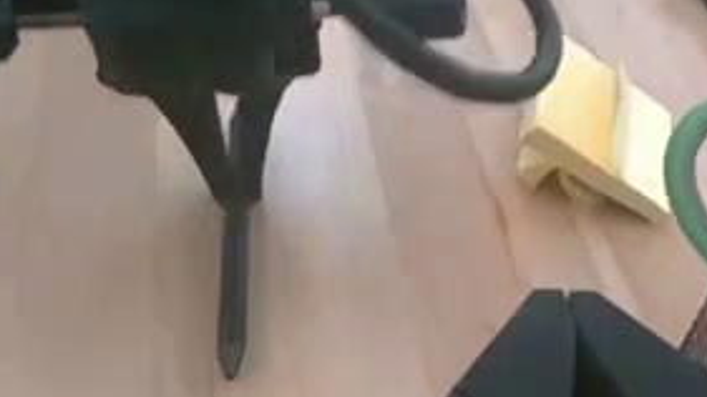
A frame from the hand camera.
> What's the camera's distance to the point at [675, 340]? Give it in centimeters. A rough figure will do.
31 cm
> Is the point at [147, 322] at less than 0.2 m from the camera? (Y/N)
N
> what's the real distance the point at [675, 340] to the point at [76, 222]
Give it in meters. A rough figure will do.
0.24 m
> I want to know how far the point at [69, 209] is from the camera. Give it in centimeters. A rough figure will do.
35 cm
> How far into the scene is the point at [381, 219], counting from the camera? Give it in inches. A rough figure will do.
14 in
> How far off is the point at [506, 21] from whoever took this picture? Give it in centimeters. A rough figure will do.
47 cm
